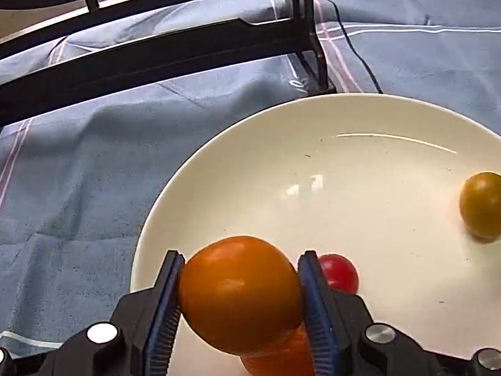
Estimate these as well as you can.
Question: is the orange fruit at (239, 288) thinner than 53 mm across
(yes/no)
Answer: Yes

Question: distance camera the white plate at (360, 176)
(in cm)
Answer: 24.4 cm

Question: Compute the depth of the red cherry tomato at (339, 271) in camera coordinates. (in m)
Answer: 0.176 m

